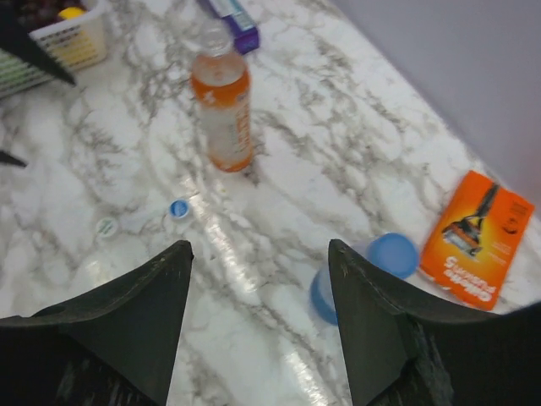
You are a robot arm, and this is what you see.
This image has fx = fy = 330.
Sliding the camera sideways to centre the blue cap at (391, 253), which way should it move, left or right?
right
If objects in the photo were listed from top to bottom, which of the orange bottle at (221, 76) or the blue cap at (391, 253) would come earlier?
the orange bottle
If a portrait-mode effect kept the foreground crisp and blurred the background, which of the blue cap at (391, 253) or the orange bottle at (221, 76) would end up blurrier?
the orange bottle
Comparing closeness to the camera, which of these claims is accurate: the orange bottle at (221, 76) is nearer or the blue cap at (391, 253) is nearer?
the blue cap is nearer
In the camera image, which way does the gripper travel when it goes straight from the blue cap at (391, 253) over to the orange bottle at (221, 76): right or left?
left
